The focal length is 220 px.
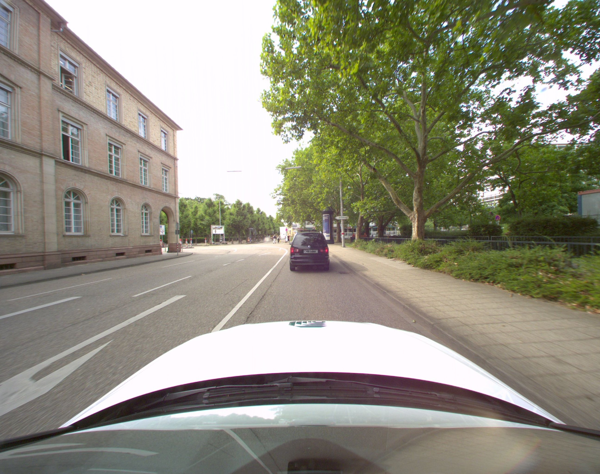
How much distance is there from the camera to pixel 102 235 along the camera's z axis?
49.9 feet

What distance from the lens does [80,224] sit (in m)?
14.2

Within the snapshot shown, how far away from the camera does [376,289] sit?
250 inches

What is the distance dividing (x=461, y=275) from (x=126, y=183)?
71.9 feet

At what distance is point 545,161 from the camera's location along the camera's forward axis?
11.5 m

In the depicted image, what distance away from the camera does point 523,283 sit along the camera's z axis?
4672 millimetres

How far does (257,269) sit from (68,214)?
12.8 meters

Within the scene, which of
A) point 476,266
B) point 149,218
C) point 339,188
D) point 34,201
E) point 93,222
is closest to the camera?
point 476,266

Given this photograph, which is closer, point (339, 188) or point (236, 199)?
point (339, 188)

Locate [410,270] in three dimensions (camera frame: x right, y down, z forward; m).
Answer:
(3.82, 1.26, 8.11)

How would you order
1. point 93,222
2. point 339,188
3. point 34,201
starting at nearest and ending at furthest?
point 34,201 < point 93,222 < point 339,188

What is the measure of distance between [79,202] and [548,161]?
26.7 metres

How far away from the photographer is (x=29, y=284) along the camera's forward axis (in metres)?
8.63

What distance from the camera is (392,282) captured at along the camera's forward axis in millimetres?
6502

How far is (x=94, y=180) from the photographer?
14747mm

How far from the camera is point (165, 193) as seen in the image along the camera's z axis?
72.6 ft

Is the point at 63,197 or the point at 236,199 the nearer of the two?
the point at 63,197

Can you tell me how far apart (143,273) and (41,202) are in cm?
749

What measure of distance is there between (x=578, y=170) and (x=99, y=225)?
1085 inches

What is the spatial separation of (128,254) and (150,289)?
13983 mm

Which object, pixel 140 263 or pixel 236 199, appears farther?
pixel 236 199

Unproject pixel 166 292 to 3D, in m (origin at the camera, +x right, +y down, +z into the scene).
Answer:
(-3.81, 1.55, 6.21)

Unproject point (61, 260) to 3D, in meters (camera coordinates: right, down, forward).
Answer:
(-13.26, 1.36, 12.29)
